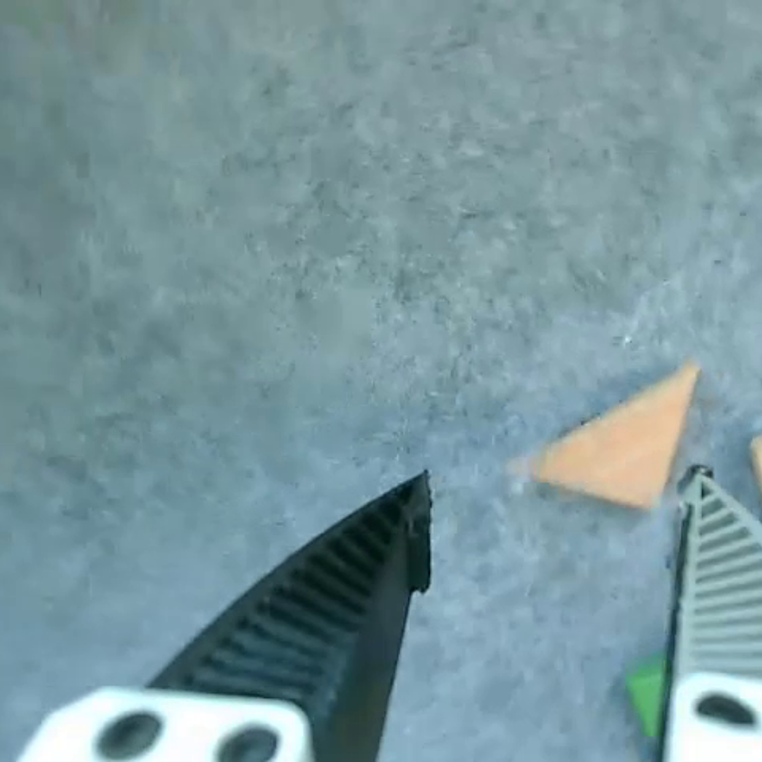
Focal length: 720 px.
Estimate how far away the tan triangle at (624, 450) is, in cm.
16.8
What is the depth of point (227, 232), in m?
0.182
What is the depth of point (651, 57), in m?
0.159
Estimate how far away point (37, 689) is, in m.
0.206
